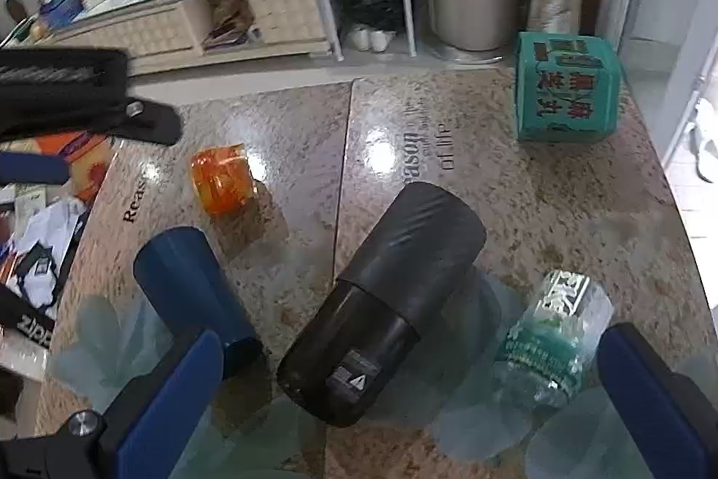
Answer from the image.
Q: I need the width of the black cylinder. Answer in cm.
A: 6.7 cm
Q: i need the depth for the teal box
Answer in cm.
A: 36.9 cm
